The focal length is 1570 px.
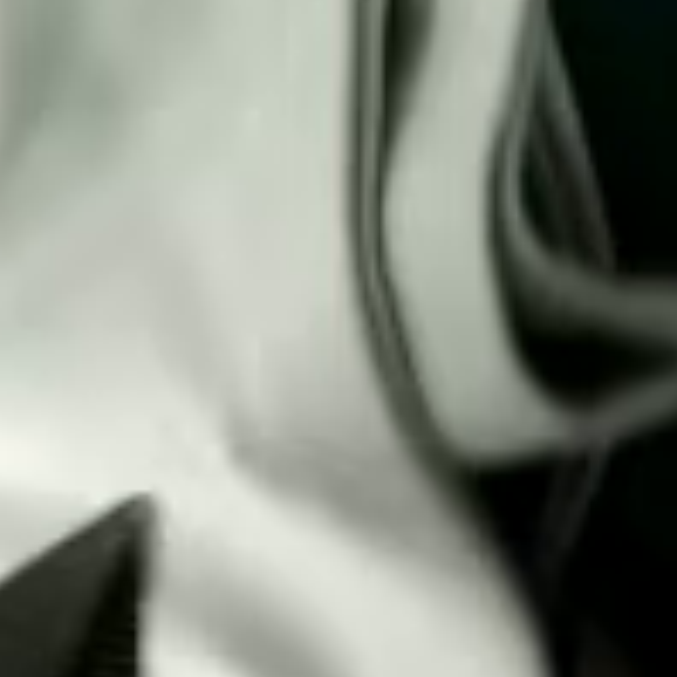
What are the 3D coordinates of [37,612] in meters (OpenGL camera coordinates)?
(-0.025, -0.023, -0.132)

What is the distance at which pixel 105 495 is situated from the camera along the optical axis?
0.170 metres

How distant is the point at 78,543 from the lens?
0.487ft

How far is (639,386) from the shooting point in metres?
0.129

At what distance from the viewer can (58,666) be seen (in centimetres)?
12.3

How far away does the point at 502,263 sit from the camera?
0.419 feet

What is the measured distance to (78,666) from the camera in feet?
0.425

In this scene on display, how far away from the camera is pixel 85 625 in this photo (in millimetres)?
131

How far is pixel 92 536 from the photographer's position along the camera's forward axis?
0.151m

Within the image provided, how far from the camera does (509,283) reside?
5.05 inches
